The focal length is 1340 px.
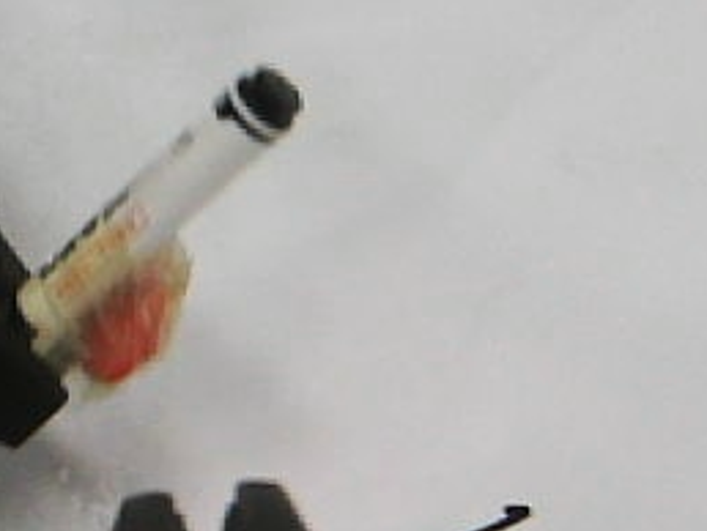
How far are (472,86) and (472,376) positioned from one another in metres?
0.087

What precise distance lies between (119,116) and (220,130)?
0.166m

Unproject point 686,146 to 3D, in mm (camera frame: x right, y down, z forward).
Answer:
(85, -31, 355)

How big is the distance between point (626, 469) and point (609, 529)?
0.048 feet

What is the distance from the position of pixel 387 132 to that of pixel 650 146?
74 mm

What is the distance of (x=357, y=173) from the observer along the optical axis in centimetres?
38.6

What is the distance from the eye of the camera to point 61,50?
44.7 cm

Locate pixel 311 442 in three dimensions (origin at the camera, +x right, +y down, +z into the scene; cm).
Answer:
(-1.1, 4.7, 35.8)

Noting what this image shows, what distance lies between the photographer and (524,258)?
35.8 cm

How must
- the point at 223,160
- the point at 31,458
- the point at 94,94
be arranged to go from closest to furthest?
the point at 223,160
the point at 31,458
the point at 94,94

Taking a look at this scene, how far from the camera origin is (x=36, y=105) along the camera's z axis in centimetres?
44.0

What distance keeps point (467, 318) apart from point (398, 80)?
8.0 centimetres

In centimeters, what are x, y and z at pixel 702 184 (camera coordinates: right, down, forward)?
(8.7, -2.1, 34.9)

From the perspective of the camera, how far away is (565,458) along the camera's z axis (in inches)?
13.10

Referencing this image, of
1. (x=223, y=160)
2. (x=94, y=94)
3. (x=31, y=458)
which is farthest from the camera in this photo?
(x=94, y=94)

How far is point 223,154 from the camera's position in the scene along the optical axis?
271 millimetres

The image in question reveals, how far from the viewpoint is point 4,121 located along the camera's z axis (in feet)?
1.448

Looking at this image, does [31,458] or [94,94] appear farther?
[94,94]

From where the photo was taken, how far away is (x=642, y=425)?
0.330 meters

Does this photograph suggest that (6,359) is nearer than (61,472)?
Yes

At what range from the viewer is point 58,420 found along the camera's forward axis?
0.386m

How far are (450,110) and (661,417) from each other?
0.107 meters

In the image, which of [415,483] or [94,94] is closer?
[415,483]
